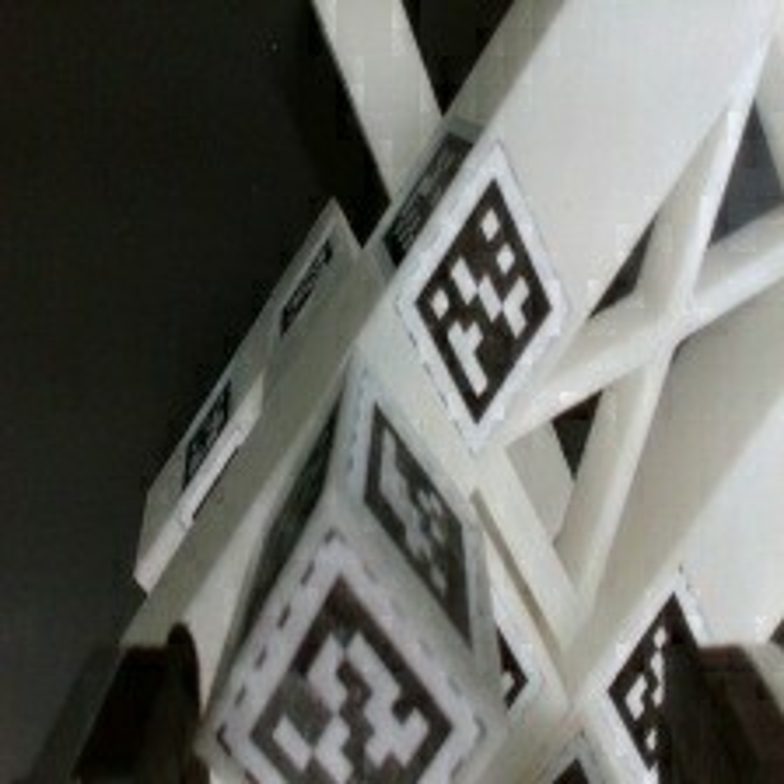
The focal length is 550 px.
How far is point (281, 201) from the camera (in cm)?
19.5
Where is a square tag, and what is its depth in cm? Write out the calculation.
Position in the image: (484, 302)
Edges: (411, 330), (550, 271)
Span in the image = √((550 - 411)² + (330 - 271)²) = 151 px
Actual span ≈ 2.8 cm
Distance from the camera = focal length · actual span / span in the image = 550 · 2.8 / 151 = 10.2 cm
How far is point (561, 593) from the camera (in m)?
0.13
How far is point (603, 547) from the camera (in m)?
0.13
